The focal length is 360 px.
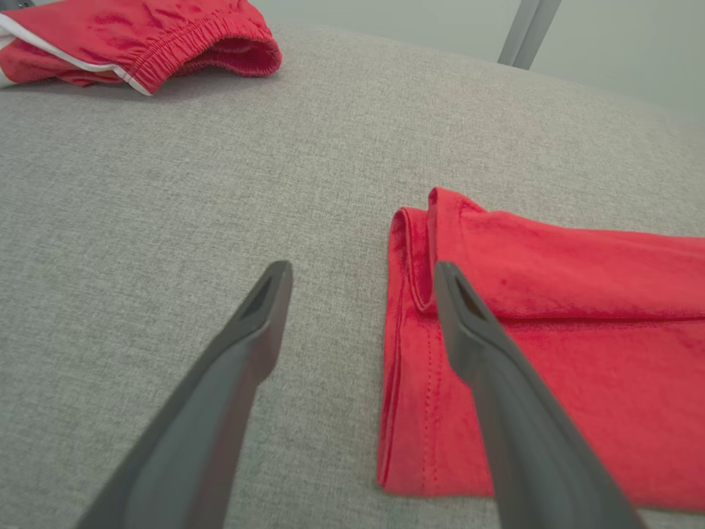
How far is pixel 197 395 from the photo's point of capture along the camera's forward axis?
6.6cm

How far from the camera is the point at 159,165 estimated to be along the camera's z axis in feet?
0.618

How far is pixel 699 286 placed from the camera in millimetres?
164

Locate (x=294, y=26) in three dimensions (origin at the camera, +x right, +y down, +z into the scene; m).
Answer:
(-0.059, -0.244, 0.354)

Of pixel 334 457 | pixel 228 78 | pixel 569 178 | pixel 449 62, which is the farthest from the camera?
pixel 449 62

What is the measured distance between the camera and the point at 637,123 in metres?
0.313

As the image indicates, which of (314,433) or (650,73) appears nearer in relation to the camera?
(314,433)

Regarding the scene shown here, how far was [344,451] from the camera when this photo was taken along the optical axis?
0.128m

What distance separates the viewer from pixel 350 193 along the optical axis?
0.634 feet

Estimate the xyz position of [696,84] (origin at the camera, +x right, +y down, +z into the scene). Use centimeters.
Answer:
(67.0, -35.1, 65.5)

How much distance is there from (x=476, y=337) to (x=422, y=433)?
66mm

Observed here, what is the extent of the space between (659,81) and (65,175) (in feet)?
3.101

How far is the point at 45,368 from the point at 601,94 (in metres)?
0.491

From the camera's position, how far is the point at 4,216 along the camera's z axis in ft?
0.519

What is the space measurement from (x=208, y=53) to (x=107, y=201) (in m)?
0.139

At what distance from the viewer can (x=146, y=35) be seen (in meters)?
0.208

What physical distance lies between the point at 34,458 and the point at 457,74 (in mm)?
374

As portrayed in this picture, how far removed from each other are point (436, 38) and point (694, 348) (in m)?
0.687

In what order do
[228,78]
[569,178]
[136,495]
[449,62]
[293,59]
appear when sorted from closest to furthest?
[136,495] < [569,178] < [228,78] < [293,59] < [449,62]

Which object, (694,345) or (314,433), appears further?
(694,345)

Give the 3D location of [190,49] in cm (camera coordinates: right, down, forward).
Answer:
(-10.0, -13.3, 21.3)

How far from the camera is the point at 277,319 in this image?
0.089 metres
